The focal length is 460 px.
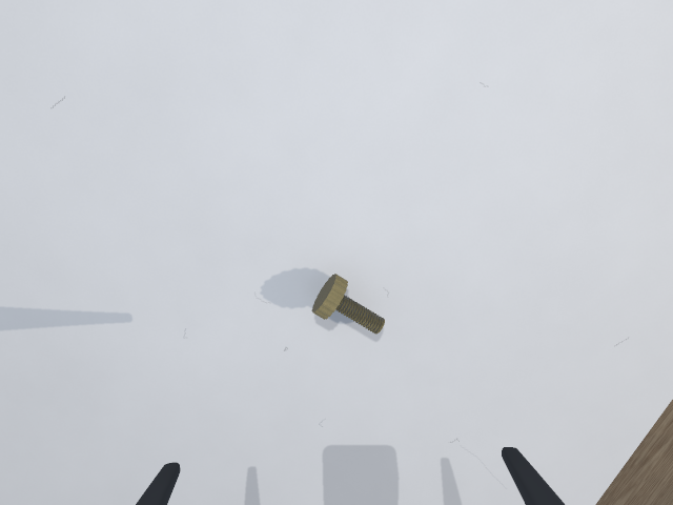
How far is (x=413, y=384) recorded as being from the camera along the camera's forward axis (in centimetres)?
22.0

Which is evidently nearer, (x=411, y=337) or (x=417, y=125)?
(x=417, y=125)

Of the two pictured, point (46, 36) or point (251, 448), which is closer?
point (46, 36)

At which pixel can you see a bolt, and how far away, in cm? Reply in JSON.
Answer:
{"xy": [352, 309], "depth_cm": 19.5}

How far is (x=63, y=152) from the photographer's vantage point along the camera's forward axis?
0.185 meters

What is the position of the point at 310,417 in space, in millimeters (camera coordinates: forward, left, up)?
(224, 13, -80)

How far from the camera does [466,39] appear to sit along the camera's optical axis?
0.177 metres

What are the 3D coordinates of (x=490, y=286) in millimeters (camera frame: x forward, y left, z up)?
(207, -70, -15)

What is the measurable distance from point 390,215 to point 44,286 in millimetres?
154

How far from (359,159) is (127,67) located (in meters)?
0.096

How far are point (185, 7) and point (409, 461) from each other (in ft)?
0.744

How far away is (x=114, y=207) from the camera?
0.192 meters

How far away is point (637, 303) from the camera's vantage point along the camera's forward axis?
8.35 inches

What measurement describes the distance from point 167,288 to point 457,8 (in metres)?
0.165

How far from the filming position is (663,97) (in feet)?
0.610

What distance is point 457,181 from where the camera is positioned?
19.3 centimetres

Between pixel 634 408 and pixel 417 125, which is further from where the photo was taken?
pixel 634 408

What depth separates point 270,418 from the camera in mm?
223
